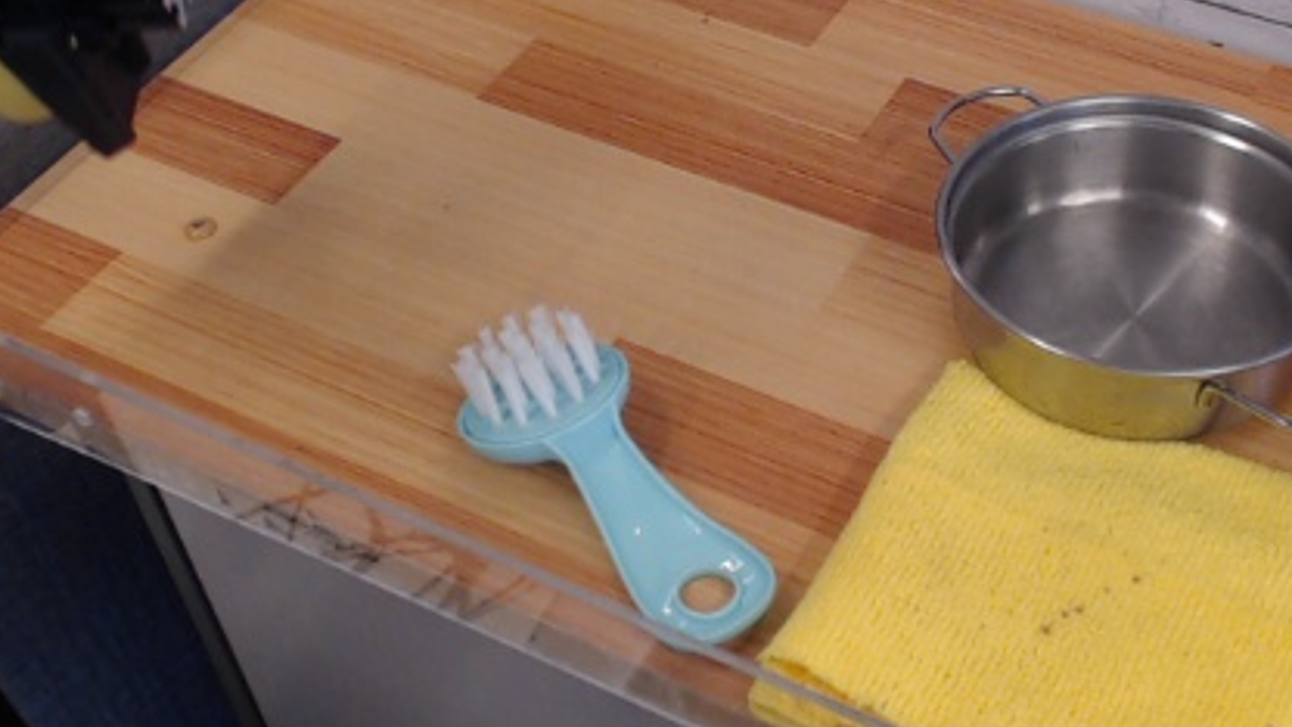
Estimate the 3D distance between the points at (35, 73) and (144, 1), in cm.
2.8
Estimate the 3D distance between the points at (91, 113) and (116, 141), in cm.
1.4
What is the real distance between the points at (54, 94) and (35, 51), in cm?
1.7
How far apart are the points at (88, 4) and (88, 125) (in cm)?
3.6
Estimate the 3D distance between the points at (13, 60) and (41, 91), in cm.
1.2
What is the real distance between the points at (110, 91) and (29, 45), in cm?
2.4
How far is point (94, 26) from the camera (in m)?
0.381
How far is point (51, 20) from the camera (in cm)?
37.0
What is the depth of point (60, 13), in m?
0.372
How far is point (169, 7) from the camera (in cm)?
37.6
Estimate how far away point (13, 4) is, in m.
0.372
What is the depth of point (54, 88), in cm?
38.5
